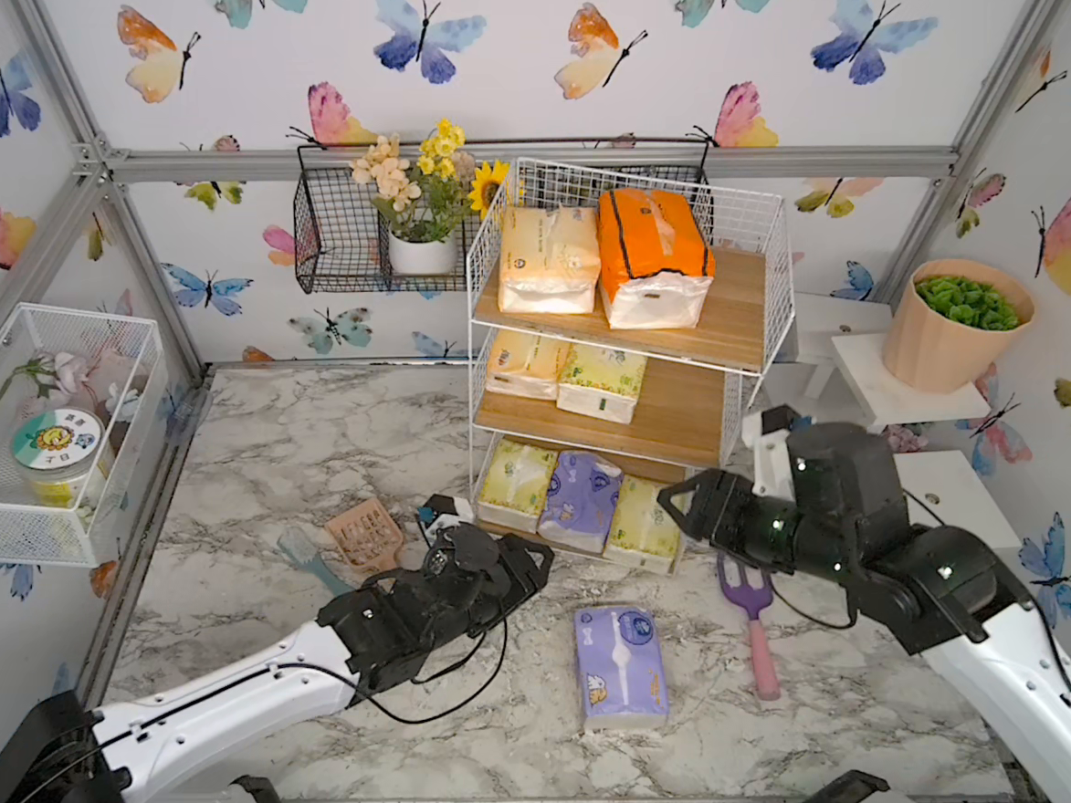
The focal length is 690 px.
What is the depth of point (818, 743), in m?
0.835
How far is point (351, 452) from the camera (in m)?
1.116
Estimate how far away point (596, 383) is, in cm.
80.0
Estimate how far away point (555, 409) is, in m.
0.836
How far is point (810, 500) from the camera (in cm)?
52.3
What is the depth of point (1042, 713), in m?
0.419
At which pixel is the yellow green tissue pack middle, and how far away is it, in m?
(593, 381), 0.800 m
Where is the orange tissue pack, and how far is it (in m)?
(655, 265), 0.656 m
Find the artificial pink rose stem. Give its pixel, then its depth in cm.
(60, 374), 76.5 cm
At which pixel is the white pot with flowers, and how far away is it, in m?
(432, 187), 0.867 m
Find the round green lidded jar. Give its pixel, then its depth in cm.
(54, 450), 65.8 cm
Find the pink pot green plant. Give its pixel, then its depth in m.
(953, 323), 0.788 m
